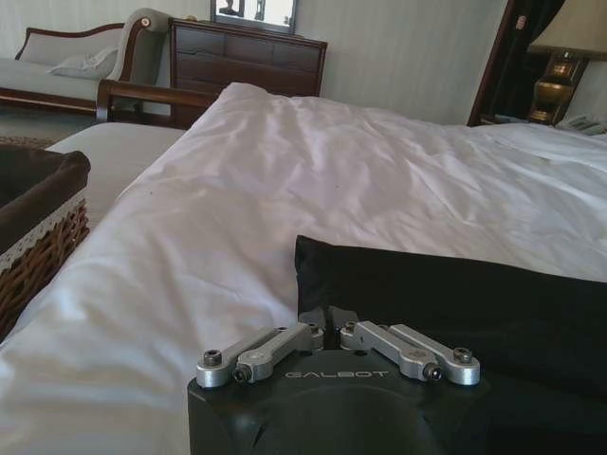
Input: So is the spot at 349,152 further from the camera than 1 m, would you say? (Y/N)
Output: N
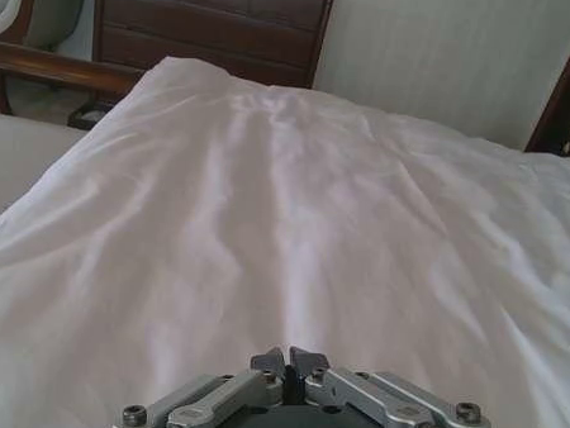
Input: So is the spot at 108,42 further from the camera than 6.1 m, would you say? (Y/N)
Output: N
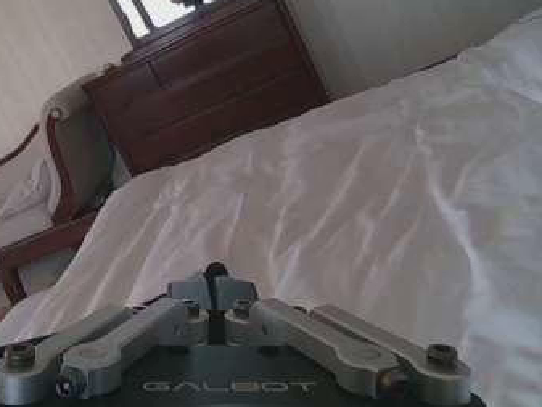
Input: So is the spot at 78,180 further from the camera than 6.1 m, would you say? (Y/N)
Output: N
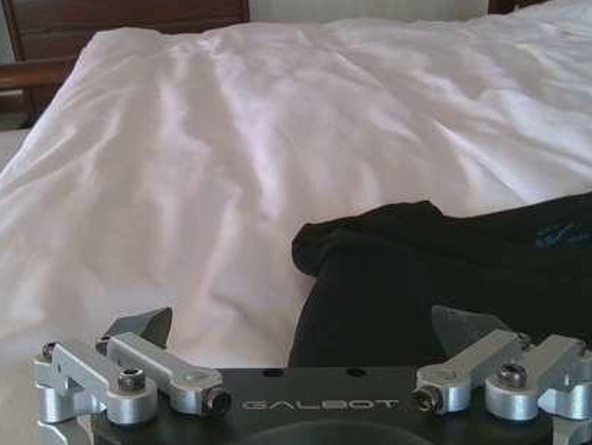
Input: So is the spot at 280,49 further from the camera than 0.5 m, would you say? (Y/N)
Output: Y
